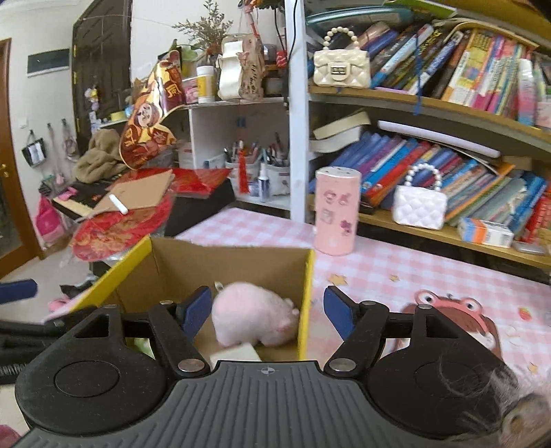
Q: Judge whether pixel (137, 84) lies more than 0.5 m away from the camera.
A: Yes.
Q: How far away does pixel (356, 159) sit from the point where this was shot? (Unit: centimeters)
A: 59.6 cm.
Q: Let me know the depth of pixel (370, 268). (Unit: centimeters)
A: 46.0 cm.
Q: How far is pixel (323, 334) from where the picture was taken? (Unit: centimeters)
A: 32.9 cm.
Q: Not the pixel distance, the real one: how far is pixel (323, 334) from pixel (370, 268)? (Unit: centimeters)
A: 19.1 cm.
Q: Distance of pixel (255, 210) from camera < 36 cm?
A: No.
